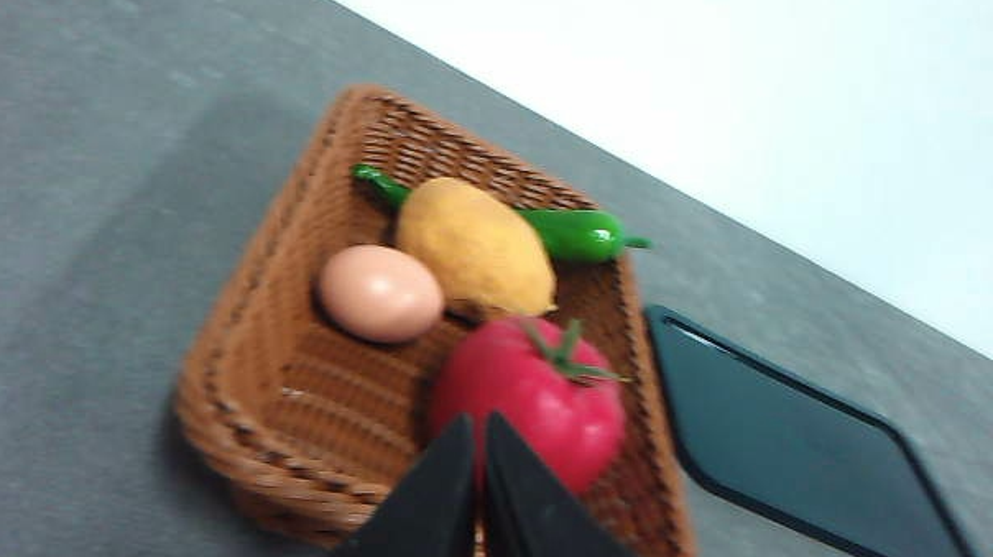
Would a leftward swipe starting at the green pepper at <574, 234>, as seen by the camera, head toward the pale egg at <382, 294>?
yes
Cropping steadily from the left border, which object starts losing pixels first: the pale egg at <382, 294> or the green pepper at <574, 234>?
the pale egg
